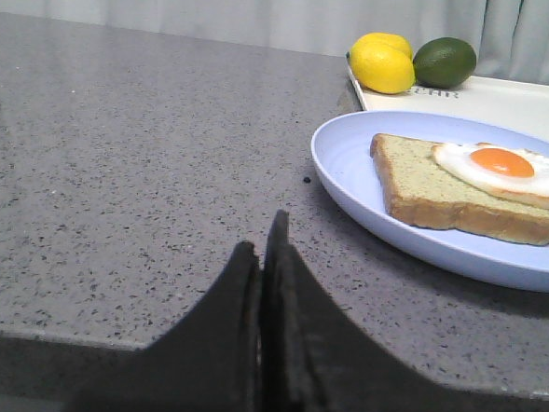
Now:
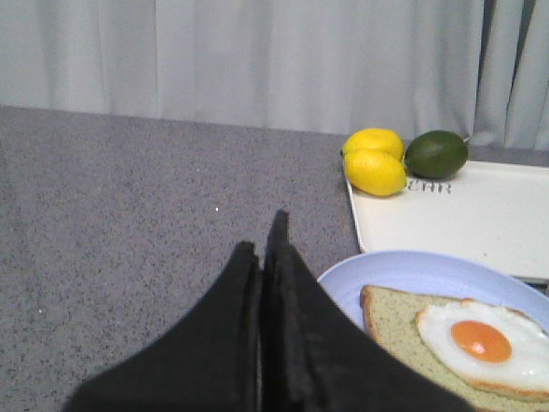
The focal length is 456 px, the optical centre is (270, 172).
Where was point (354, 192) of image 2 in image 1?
[361, 87]
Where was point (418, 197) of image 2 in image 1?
[426, 97]
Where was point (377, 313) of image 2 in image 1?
[390, 150]
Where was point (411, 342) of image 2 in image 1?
[428, 167]
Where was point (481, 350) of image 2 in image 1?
[503, 168]
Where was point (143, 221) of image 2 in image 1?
[141, 93]
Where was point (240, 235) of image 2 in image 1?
[243, 109]
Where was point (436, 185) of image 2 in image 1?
[443, 92]
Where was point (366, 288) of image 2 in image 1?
[378, 135]
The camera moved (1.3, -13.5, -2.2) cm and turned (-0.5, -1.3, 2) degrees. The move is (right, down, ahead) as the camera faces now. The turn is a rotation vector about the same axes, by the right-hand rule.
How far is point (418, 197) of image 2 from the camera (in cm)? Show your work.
In image 1: (426, 97)
Lens distortion: small
With the camera's turn undone = (426, 97) rotated by (0.5, 1.3, -2) degrees = (435, 87)
Parallax in y = 87 - 197 = -110 px
Pixels from centre = 87 - 172 = -85 px
Depth = (focal length · move down - pixels from centre · move ahead) / parallax = (456 · (-13.5) - (-85) · (-2.2)) / (-110) = (-6156 - 187) / (-110) = -6343 / (-110) = 57.7 cm
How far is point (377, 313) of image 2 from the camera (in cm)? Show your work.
In image 1: (390, 150)
Lens distortion: small
With the camera's turn undone = (390, 150) rotated by (0.5, 1.3, -2) degrees = (400, 141)
Parallax in y = 141 - 313 = -172 px
Pixels from centre = 141 - 172 = -31 px
Depth = (focal length · move down - pixels from centre · move ahead) / parallax = (456 · (-13.5) - (-31) · (-2.2)) / (-172) = (-6156 - 68.2) / (-172) = -6224.2 / (-172) = 36.2 cm
